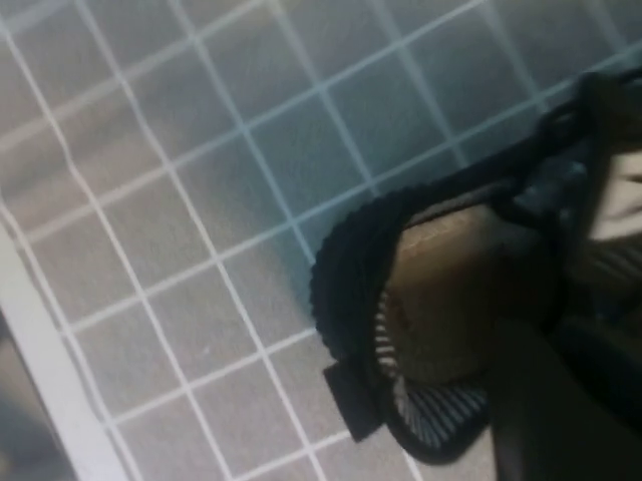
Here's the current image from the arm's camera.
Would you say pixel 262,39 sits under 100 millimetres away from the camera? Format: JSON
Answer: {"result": false}
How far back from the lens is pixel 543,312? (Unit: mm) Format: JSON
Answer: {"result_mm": 245}
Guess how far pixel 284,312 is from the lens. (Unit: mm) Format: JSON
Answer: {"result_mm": 271}
